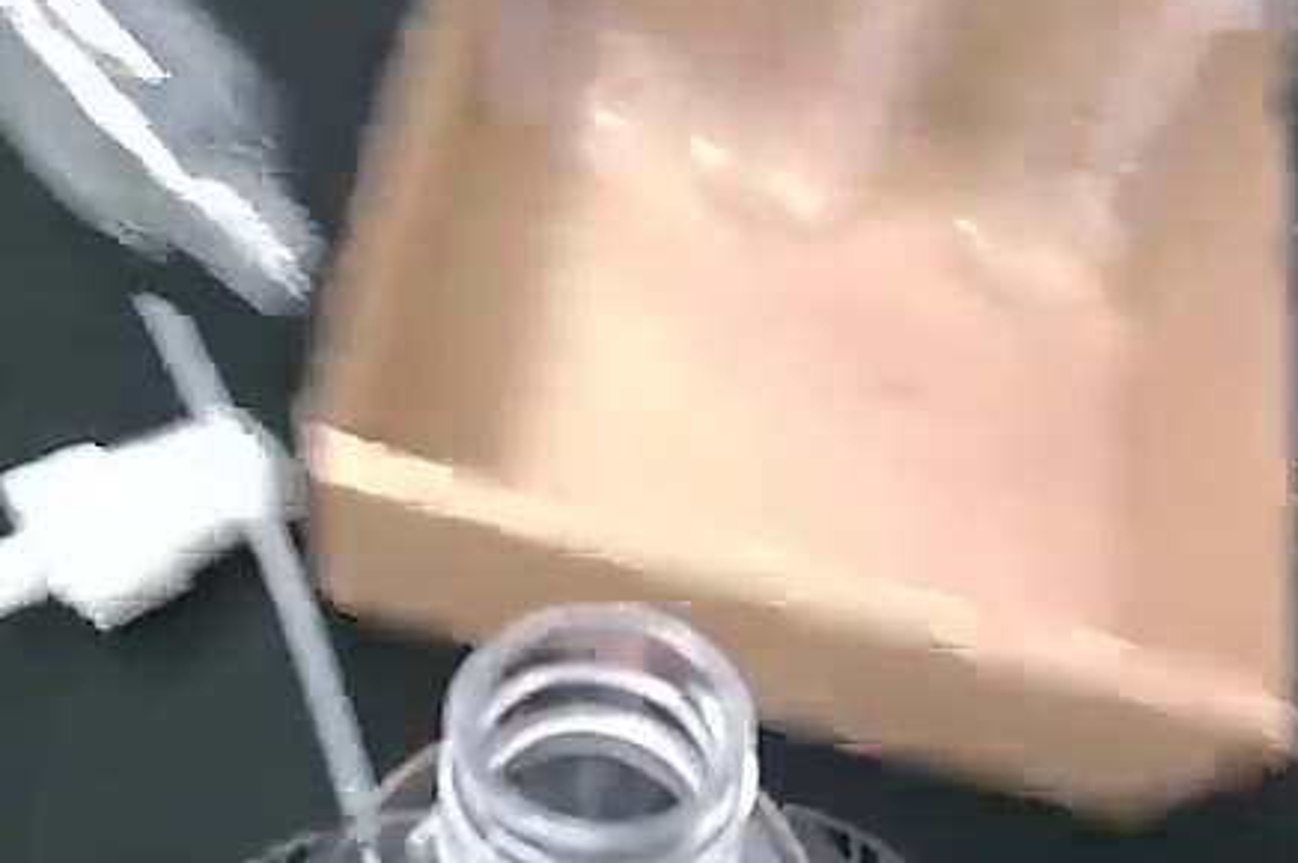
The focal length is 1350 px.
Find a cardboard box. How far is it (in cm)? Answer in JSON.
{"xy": [983, 528], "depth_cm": 25.4}
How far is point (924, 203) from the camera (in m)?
0.271
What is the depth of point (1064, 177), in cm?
26.4
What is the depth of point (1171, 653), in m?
0.226
